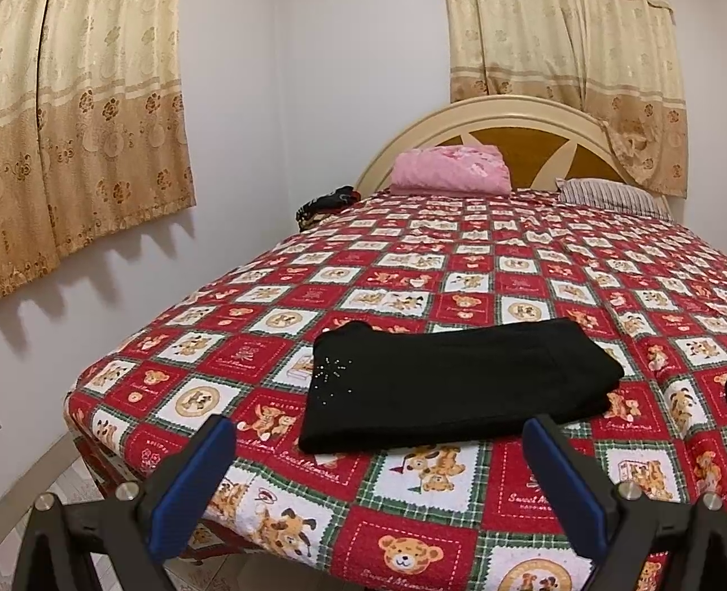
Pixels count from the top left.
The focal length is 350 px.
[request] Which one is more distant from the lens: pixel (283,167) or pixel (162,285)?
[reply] Pixel (283,167)
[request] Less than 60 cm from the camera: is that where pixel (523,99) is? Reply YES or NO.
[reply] NO
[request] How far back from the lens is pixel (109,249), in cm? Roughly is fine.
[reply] 105 cm
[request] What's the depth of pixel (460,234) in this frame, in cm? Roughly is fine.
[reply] 87 cm
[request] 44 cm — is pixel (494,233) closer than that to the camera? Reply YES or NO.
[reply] NO
